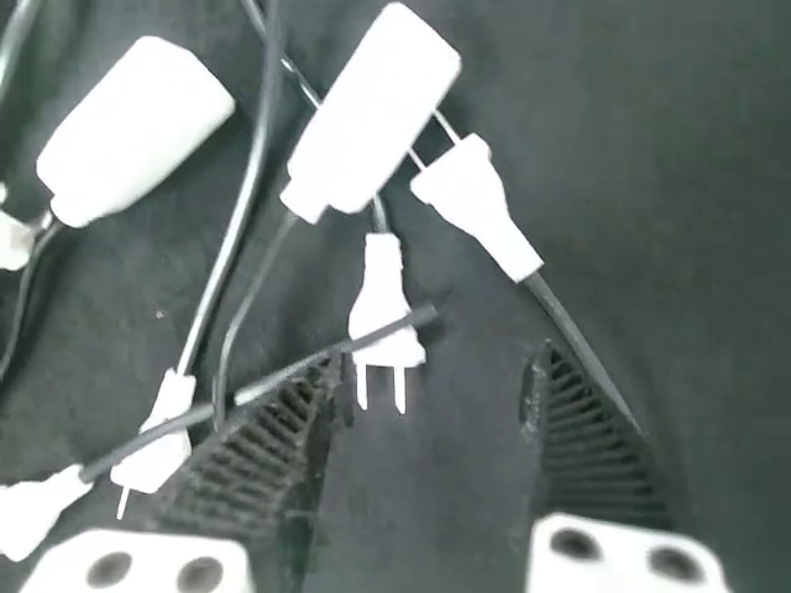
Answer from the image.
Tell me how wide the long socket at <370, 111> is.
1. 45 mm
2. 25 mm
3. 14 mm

2

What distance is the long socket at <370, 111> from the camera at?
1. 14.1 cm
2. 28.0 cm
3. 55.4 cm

1

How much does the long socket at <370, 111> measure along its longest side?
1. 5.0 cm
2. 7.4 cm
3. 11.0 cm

1

